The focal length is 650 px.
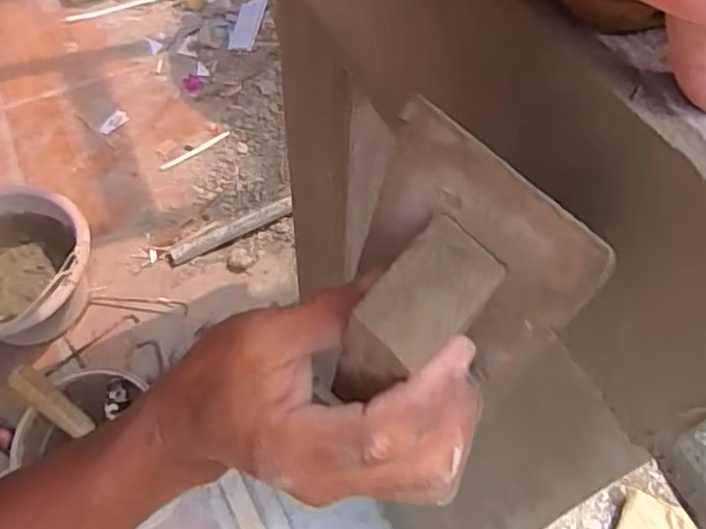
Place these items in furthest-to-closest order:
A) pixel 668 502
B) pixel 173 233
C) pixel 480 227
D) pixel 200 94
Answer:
pixel 200 94
pixel 173 233
pixel 668 502
pixel 480 227

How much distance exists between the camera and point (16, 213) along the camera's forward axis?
985 millimetres

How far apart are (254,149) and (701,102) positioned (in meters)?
1.063

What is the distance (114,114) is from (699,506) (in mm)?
1224

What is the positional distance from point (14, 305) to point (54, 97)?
479 millimetres

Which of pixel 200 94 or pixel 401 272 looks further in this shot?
pixel 200 94

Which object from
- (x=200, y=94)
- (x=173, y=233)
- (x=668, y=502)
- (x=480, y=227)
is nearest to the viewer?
(x=480, y=227)

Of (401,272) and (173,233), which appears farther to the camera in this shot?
(173,233)

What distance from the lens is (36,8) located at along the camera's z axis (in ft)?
4.468

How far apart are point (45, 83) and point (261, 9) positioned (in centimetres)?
46.5

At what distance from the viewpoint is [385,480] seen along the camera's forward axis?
0.764 ft

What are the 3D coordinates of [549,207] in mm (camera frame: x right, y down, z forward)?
(54, -16, 181)

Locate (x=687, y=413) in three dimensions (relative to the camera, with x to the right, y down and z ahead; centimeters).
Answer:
(10.2, 4.5, 20.5)

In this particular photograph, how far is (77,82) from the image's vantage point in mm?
1268

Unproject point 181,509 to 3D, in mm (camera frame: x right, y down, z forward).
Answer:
(-234, 330, 890)

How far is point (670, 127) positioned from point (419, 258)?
0.273ft

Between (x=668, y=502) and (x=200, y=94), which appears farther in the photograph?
(x=200, y=94)

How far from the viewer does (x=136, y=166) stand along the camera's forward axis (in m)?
1.182

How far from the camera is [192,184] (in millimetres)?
1165

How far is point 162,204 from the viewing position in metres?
1.141

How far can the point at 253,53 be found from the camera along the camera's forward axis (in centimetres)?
130.1

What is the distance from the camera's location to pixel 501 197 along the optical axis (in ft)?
0.630

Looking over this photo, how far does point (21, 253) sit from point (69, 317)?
131 mm
